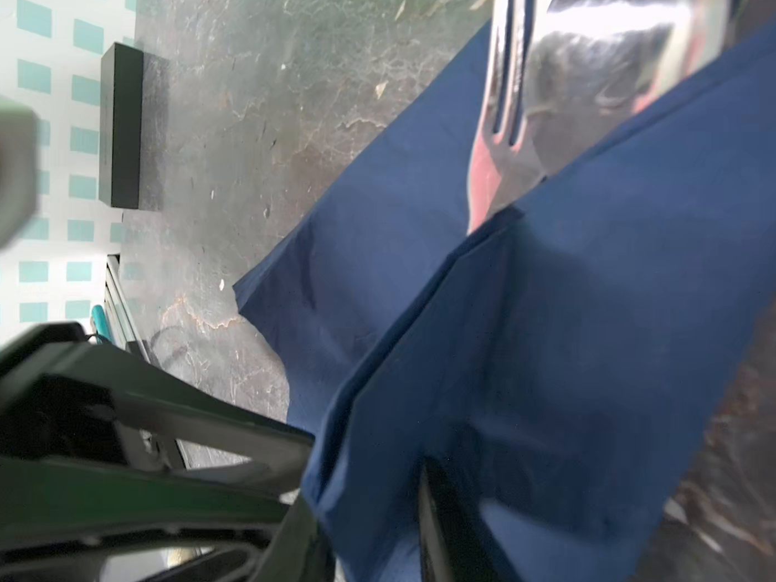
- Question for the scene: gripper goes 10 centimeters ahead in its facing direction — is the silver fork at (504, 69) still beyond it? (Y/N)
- N
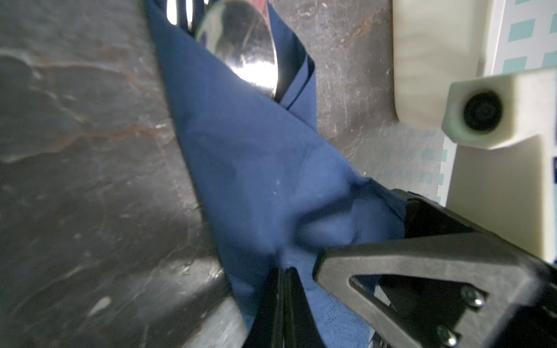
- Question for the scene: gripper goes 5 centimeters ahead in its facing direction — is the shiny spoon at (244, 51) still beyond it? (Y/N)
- N
